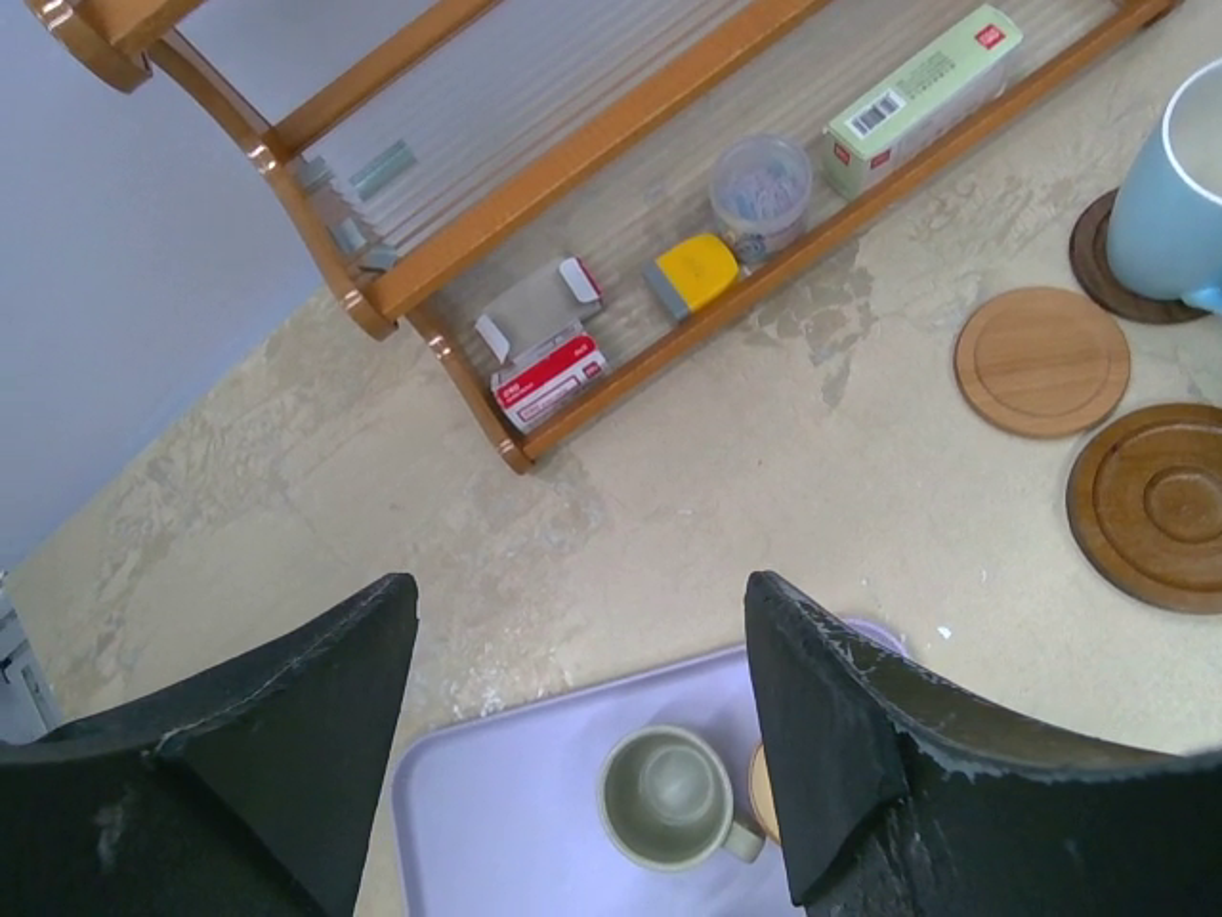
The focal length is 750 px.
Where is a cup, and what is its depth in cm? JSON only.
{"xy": [663, 784], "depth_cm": 40.2}
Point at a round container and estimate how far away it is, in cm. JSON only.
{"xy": [760, 176], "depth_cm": 45.6}
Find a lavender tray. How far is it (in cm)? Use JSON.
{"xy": [499, 830], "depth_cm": 42.3}
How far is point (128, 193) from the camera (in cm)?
43.4
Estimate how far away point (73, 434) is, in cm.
52.4
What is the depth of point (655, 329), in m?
0.48
